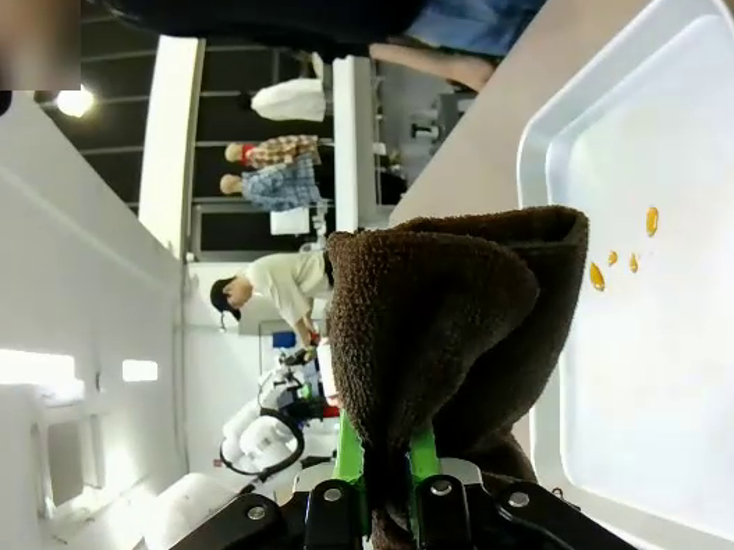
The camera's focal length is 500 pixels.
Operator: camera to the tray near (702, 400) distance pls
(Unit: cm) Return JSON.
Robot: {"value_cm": 27.0}
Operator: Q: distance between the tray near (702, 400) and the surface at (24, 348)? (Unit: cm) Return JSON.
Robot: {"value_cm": 304.5}
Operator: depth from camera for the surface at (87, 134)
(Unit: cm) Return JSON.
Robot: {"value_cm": 594.3}
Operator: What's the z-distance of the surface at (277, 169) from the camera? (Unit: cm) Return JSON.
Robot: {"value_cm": 440.5}
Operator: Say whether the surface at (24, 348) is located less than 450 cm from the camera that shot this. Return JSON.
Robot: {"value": true}
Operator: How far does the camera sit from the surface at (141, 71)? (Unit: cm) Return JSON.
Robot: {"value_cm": 638.2}
